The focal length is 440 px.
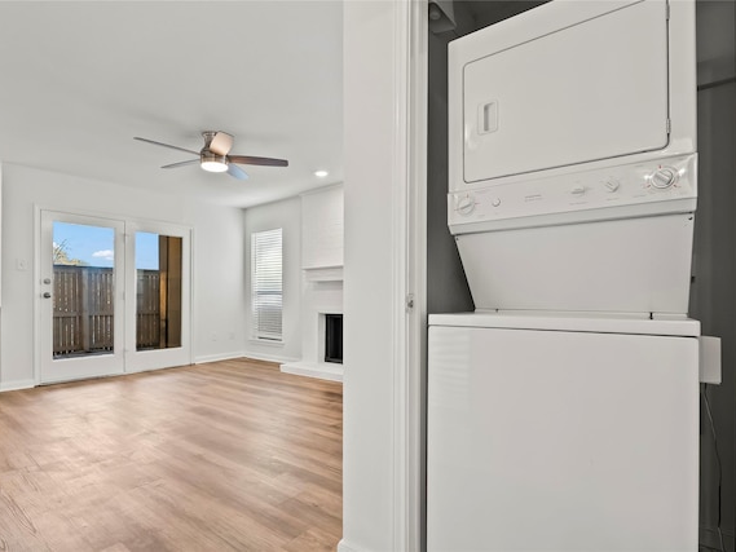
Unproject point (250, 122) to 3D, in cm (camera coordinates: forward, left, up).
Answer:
(343, 92, 120)

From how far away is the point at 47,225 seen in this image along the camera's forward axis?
465 centimetres

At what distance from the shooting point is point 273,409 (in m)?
3.65

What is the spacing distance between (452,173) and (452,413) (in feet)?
2.48

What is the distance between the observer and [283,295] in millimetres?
6149

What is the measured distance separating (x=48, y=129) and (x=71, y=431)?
2.37 metres

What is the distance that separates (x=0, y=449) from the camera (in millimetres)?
2710

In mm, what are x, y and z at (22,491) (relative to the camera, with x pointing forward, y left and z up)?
(2113, 1682, -1052)

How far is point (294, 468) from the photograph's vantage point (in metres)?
2.39

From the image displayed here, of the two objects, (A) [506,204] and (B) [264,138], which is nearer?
(A) [506,204]

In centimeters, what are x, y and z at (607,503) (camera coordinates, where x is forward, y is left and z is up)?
(108, -58, -55)

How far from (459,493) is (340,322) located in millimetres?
4302

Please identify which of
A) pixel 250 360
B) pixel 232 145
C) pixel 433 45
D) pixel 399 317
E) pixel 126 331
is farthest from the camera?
pixel 250 360

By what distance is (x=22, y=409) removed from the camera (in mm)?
3649

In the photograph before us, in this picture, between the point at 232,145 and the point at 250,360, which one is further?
the point at 250,360

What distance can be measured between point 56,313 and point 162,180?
6.09ft

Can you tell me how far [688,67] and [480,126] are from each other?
0.53 m

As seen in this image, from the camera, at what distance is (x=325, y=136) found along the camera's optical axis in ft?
12.3

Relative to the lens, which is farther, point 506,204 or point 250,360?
point 250,360

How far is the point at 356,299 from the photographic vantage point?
1.53m

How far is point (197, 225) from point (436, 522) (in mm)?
5619

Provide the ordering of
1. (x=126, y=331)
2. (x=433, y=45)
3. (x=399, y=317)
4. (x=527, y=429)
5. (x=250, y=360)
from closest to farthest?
(x=527, y=429) < (x=399, y=317) < (x=433, y=45) < (x=126, y=331) < (x=250, y=360)

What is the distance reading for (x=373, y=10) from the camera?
1516 millimetres
